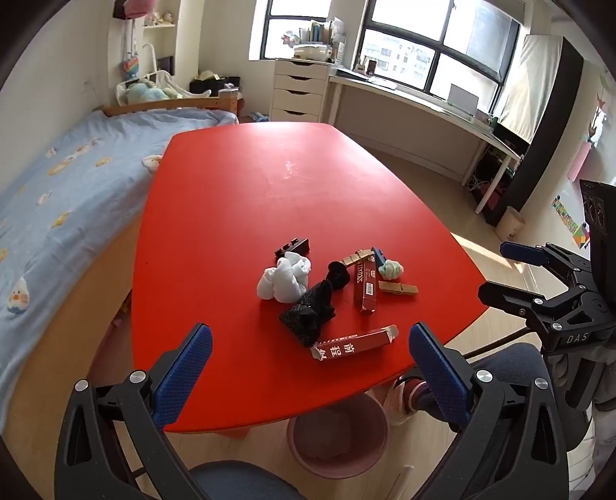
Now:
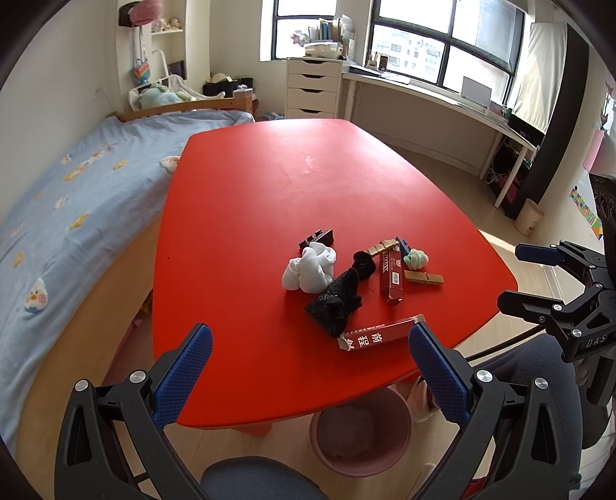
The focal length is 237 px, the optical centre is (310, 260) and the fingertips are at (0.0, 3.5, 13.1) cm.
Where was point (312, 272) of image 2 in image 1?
[286, 283]
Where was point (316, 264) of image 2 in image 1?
[290, 275]
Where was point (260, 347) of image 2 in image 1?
[236, 354]
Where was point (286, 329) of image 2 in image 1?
[261, 338]
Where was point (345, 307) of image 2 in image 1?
[318, 318]
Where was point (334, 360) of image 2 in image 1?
[307, 369]
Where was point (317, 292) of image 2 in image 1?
[291, 302]
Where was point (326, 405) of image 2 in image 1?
[301, 412]
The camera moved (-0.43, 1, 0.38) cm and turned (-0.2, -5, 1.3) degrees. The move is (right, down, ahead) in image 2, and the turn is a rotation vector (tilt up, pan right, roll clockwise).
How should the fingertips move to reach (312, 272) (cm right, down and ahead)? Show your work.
Same point in image 1: (286, 283)
Lens distortion: small
Corrected for the turn = (286, 283) rotated by (0.2, 5, -1.3) degrees = (307, 282)
Shift in y = 282 - 272 = 10 px
Pixels from centre = 282 - 260 = 22 px
Depth = (focal length * move down - pixels from centre * move ahead) / shift = (237 * 1 - 22 * 0.38) / 10 = (237 - 8.36) / 10 = 228.64 / 10 = 22.9 cm
Right of the camera = (x - centre x) * depth / focal length = (312 - 310) * 22.9 / 237 = 0.2 cm
Down from the camera = (y - centre y) * depth / focal length = (272 - 260) * 22.9 / 237 = 1.2 cm
Offset = (right, down, depth) - fingertips = (0.2, 1.2, 22.9) - (0.0, 3.5, 13.1) = (0.2, -2.3, 9.8) cm
Between the fingers? no
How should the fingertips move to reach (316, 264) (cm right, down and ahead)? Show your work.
Same point in image 1: (290, 275)
Lens distortion: small
Corrected for the turn = (290, 275) rotated by (0.2, 5, -1.3) degrees = (311, 274)
Shift in y = 274 - 264 = 10 px
Pixels from centre = 274 - 260 = 14 px
Depth = (focal length * move down - pixels from centre * move ahead) / shift = (237 * 1 - 14 * 0.38) / 10 = (237 - 5.32) / 10 = 231.68 / 10 = 23.2 cm
Right of the camera = (x - centre x) * depth / focal length = (316 - 310) * 23.2 / 237 = 0.6 cm
Down from the camera = (y - centre y) * depth / focal length = (264 - 260) * 23.2 / 237 = 0.4 cm
Offset = (right, down, depth) - fingertips = (0.6, 0.4, 23.2) - (0.0, 3.5, 13.1) = (0.6, -3.1, 10.1) cm
Between the fingers? no
